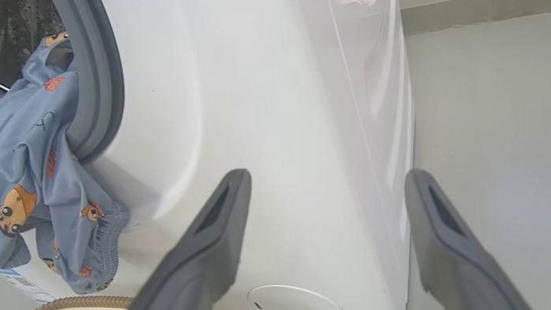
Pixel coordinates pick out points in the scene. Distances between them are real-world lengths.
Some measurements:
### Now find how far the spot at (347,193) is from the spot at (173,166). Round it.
14 centimeters

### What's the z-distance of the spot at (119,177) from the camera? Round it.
35 centimeters

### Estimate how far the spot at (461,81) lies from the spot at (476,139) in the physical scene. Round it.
16 centimeters

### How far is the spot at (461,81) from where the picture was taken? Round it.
67 centimeters

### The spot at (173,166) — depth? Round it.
31 centimeters

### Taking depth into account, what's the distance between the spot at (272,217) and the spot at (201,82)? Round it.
12 centimeters

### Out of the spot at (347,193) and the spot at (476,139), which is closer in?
the spot at (347,193)

